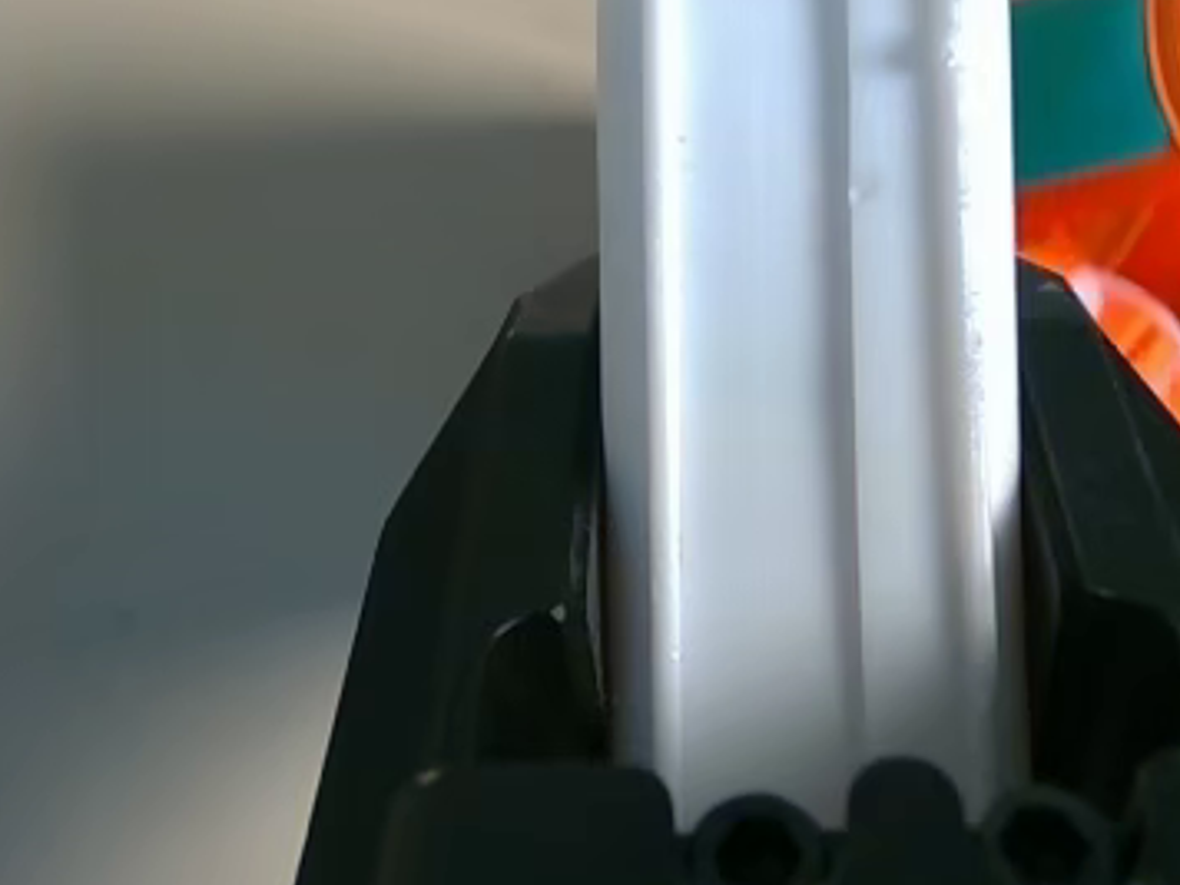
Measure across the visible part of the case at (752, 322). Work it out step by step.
True size ≈ 2.7 cm
Endpoints: (603, 326), (1011, 316)
Size in the image = sqrt((1011 - 603)^2 + (326 - 316)^2) = 408 px
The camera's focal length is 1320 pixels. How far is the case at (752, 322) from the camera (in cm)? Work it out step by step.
Distance = focal length * true size / size in the image = 1320 * 2.7 / 408 = 8.7 cm
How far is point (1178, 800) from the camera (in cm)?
6.3
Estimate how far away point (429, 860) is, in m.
0.061
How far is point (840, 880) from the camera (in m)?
0.061
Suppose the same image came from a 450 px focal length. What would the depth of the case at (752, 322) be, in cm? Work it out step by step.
Distance = focal length * true size / size in the image = 450 * 2.7 / 408 = 3.0 cm
